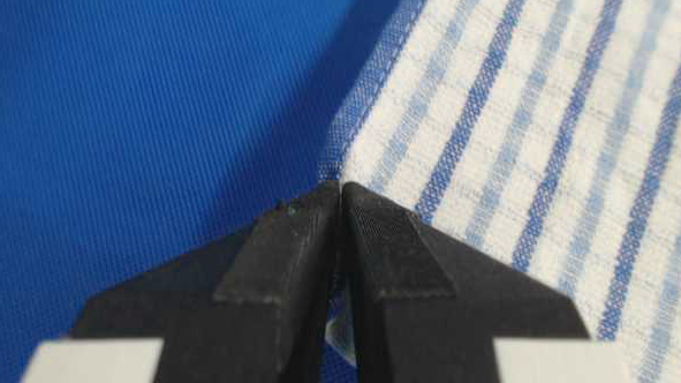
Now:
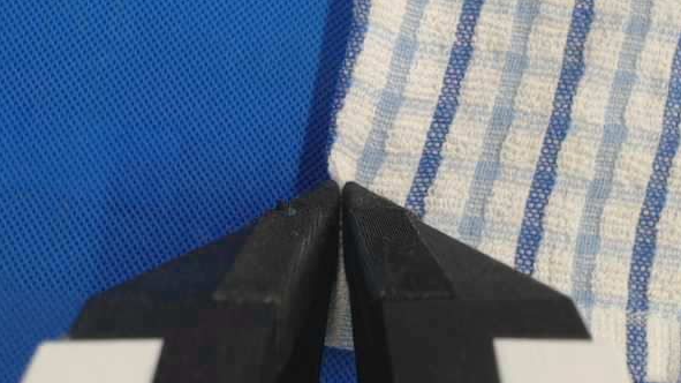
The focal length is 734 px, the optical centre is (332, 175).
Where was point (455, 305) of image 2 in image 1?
on the gripper
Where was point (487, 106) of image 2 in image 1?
out of view
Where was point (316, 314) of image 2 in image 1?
on the gripper
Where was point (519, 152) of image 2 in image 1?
out of view
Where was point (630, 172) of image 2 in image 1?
out of view
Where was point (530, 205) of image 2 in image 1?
out of view
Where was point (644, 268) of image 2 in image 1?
out of view
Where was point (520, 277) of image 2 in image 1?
on the gripper
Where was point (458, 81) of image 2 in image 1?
out of view
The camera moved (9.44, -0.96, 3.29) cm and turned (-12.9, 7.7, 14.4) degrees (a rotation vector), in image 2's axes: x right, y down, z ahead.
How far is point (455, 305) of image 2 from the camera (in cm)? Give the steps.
Same point in image 1: it moves with the camera, so can't triangulate
Depth by eye ≈ 8.8 cm
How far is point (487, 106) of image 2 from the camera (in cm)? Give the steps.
Same point in image 1: out of view, so can't triangulate
Depth by eye ≈ 17.8 cm
